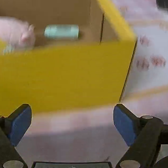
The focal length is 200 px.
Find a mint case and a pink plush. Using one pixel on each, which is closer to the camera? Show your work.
Mint case: at (61, 31), depth ≈ 38.3 cm
Pink plush: at (5, 34), depth ≈ 30.3 cm
Depths: 30.3 < 38.3
Closer: pink plush
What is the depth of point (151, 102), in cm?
28.1
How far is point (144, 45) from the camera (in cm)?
38.4
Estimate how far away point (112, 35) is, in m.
0.267
